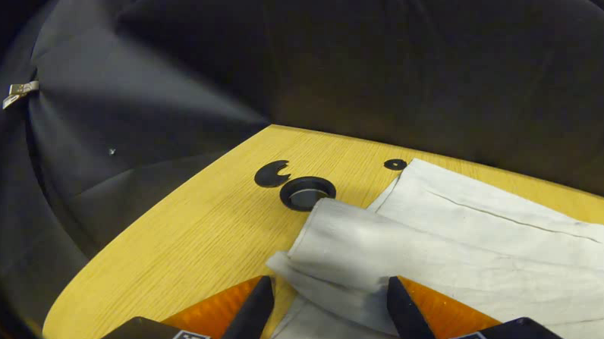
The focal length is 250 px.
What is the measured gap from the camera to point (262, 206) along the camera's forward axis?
22.8 cm

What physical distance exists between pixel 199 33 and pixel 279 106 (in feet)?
0.539

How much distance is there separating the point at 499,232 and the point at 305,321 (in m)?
0.178

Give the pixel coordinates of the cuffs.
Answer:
(336,258)

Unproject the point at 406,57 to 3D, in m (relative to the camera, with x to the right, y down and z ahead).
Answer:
(0.092, -0.120, 0.187)

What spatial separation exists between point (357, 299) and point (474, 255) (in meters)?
0.096

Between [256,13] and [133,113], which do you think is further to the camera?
[133,113]

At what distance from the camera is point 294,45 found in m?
0.228

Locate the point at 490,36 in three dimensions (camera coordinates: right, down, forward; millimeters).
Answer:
(148, -129, 124)

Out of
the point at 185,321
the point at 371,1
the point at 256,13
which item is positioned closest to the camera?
the point at 185,321

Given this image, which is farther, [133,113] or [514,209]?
[133,113]

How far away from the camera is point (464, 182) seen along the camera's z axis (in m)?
0.218

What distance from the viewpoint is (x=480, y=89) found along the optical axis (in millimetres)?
171

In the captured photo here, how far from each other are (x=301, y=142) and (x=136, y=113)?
0.298m

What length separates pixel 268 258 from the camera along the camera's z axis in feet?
0.564

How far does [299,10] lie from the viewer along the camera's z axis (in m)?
0.188

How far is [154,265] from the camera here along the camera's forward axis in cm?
16.5

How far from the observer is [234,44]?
25.0cm
